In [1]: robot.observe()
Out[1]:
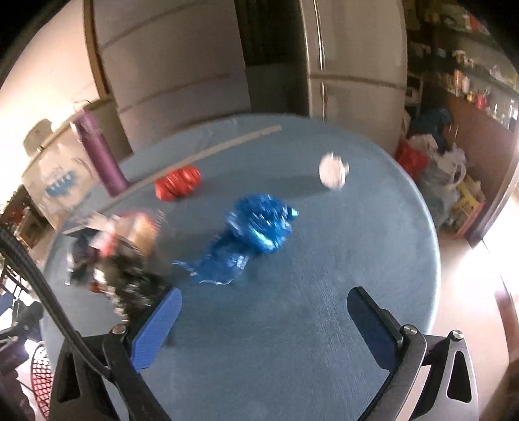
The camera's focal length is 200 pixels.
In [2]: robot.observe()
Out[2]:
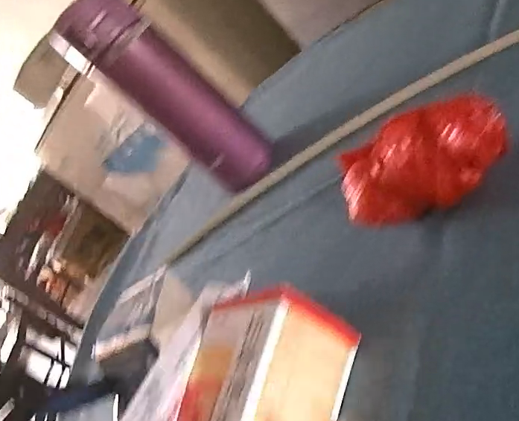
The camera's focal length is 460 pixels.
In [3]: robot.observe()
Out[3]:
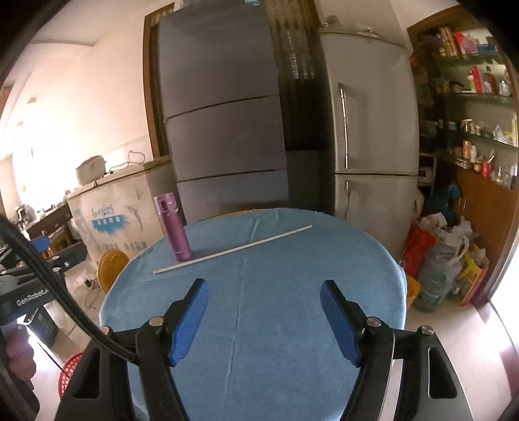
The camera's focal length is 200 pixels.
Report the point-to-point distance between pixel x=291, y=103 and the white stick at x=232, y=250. 129.6 cm
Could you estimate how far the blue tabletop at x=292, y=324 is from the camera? 36.3 cm
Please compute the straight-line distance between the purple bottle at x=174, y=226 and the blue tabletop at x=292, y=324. 42.3 cm
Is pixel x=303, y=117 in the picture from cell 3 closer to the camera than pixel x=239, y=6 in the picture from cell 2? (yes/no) no
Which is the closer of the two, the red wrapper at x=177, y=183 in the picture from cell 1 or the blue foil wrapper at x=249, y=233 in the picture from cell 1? the blue foil wrapper
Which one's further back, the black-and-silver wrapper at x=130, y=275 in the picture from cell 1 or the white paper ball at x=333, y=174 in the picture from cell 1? the white paper ball
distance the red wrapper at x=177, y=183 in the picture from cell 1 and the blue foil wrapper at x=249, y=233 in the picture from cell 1 18.9 cm
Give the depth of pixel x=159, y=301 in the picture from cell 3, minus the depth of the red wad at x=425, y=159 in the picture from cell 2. 25.6 cm
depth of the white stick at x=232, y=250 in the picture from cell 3 62.9 cm
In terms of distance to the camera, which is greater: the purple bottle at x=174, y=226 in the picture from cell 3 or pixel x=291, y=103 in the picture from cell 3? pixel x=291, y=103 in the picture from cell 3
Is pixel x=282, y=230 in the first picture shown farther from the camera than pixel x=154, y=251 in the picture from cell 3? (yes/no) no
